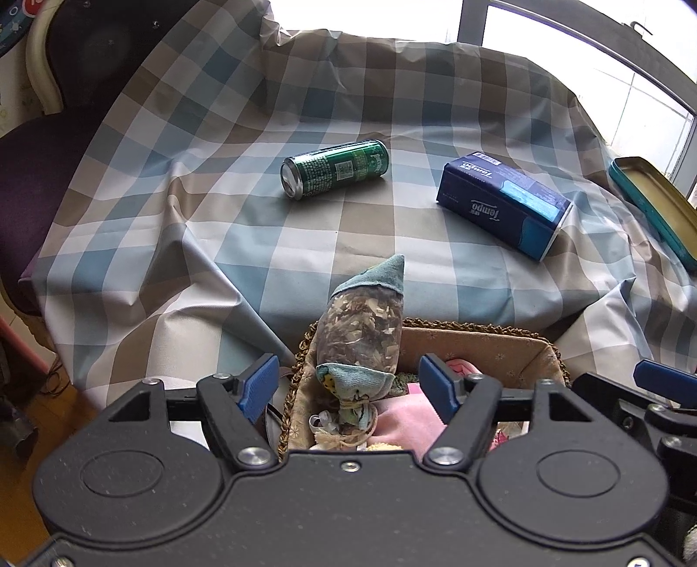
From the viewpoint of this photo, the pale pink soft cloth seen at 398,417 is 8.6 inches away.
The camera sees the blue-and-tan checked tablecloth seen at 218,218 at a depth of 14.7 inches.
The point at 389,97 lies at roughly 23.7 inches from the camera.
